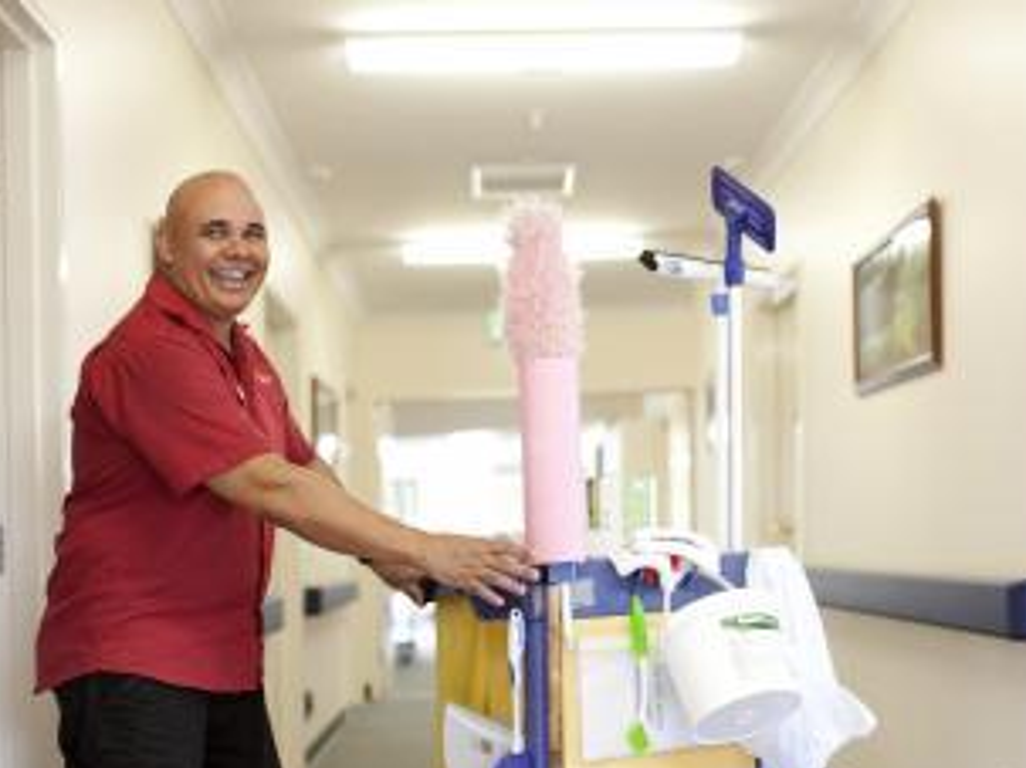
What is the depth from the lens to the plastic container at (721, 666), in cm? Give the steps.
Edges: (707, 596), (750, 740)
Actual size parallel to the image plane ≈ 23.2 cm
Size in pixels = √((750 − 707)² + (740 − 596)²) = 150 px
Focal length ≈ 1460 px
Depth = focal length × actual size / size in pixels = 1460 × 23.2 / 150 = 225.8 cm
